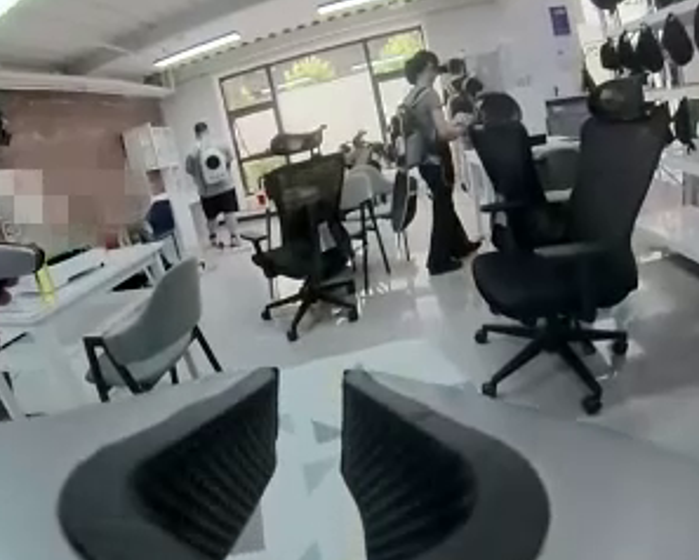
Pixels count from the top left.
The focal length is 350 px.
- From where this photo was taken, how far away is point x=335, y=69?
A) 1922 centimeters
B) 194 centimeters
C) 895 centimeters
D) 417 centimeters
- D) 417 centimeters
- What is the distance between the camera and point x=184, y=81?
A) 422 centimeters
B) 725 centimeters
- A) 422 centimeters
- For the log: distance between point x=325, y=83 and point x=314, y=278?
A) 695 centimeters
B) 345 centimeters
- B) 345 centimeters
